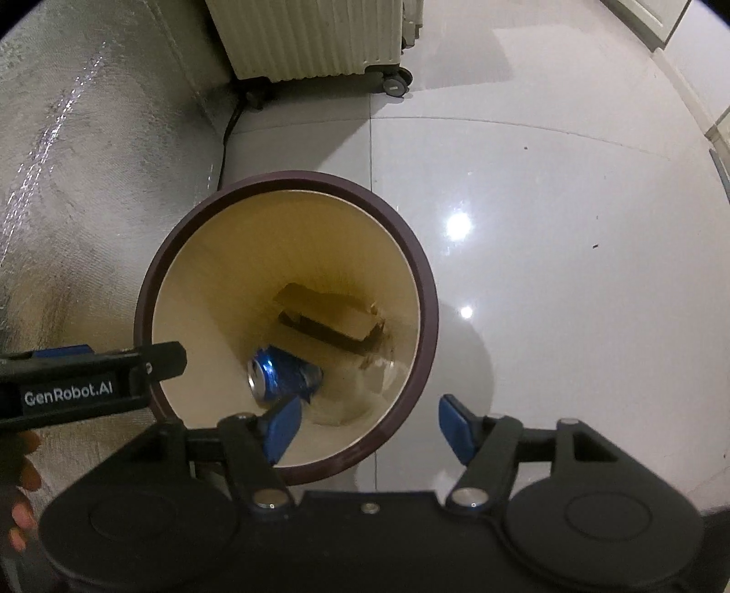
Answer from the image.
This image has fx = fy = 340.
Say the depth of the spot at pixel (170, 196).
Approx. 15.9 inches
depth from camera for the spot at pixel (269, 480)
Approx. 2.4 inches
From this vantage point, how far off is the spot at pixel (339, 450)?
Approx. 8.9 inches
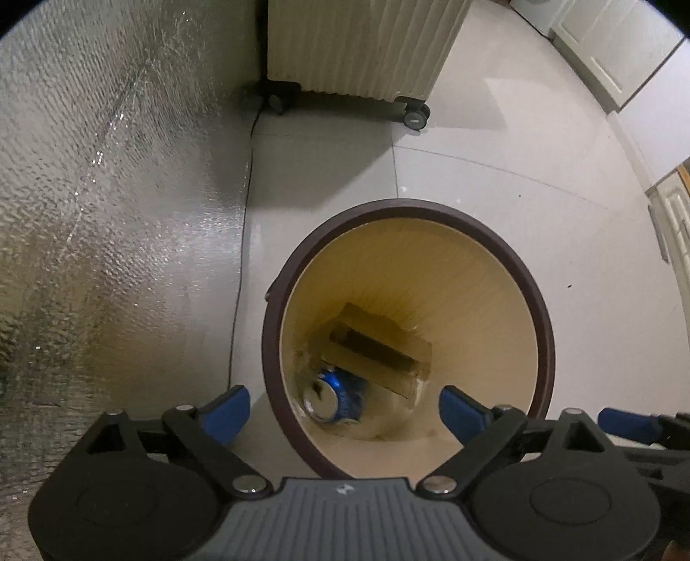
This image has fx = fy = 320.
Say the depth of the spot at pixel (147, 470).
Approx. 2.3 inches
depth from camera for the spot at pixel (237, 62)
Approx. 13.1 inches
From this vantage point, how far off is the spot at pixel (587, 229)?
Approx. 25.6 inches
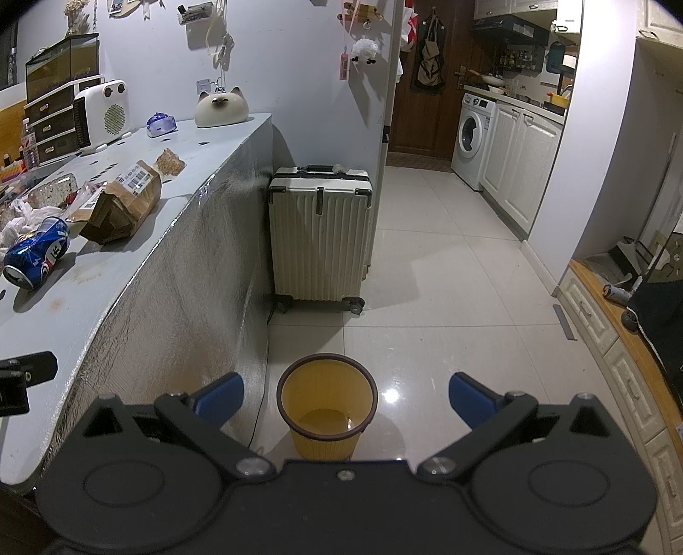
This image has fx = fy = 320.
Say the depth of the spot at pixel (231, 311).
Approx. 25.7 inches
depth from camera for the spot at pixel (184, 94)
Approx. 35.2 inches
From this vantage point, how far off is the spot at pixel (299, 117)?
Approx. 39.7 inches
